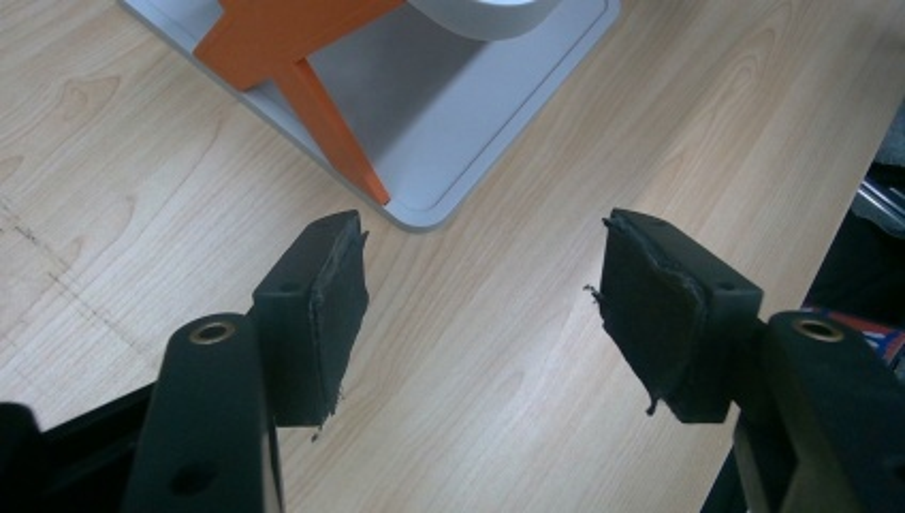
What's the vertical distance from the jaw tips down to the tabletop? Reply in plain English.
I'd estimate 0.160 metres.
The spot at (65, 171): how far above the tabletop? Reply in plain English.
Its height is 0.000 metres.
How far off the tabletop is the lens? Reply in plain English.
It's 0.260 metres up.
